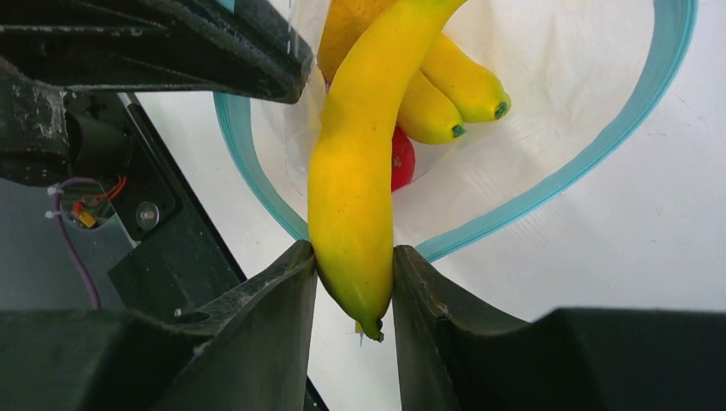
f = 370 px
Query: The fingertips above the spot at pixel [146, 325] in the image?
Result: yes
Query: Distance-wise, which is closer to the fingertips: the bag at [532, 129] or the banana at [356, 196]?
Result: banana
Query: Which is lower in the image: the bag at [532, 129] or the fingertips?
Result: the fingertips
